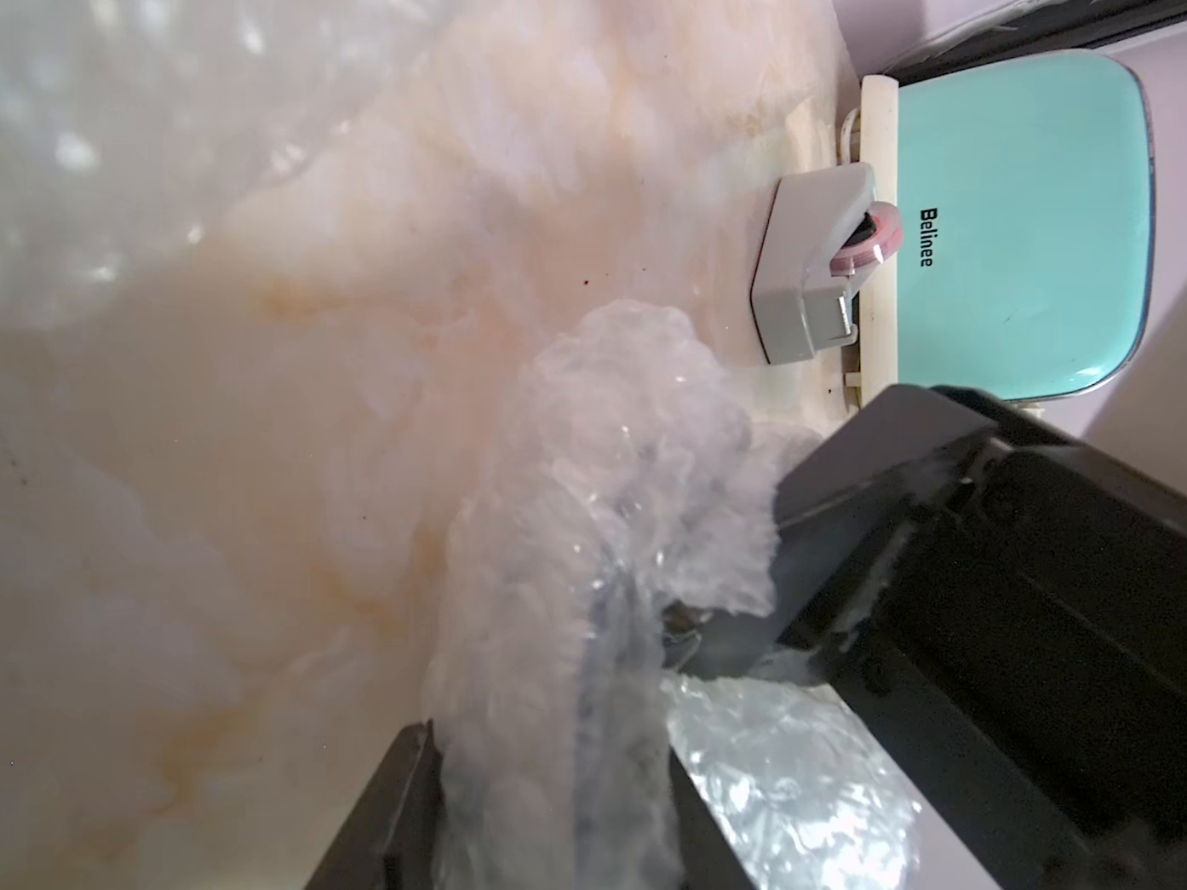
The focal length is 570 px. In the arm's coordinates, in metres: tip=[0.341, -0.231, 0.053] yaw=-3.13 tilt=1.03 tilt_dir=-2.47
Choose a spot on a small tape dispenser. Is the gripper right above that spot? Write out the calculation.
Small tape dispenser: at (810, 271)
Going straight down, the gripper lands at: (377, 711)
Error right in the picture ~ 0.246 m
Error up in the picture ~ 0.149 m
Picture right, in the arm's axes = (cos(yaw), sin(yaw)) = (cos(-3.13), sin(-3.13)) = (-1.000, -0.012)
Picture up, in the arm's axes = (-sin(yaw), cos(yaw)) = (0.012, -1.000)
Move = error right * picture right + error up * picture up = 0.246 * (-1.000, -0.012) + 0.149 * (0.012, -1.000) = (-0.244, -0.152) m
Target = tip + move = (0.341, -0.231) + (-0.244, -0.152) = (0.097, -0.383) m
Length of the move = sqrt((-0.244)**2 + (-0.152)**2) = 0.287 m
Lined up (within 0.02 m)? 0.287 >= 0.02, so no
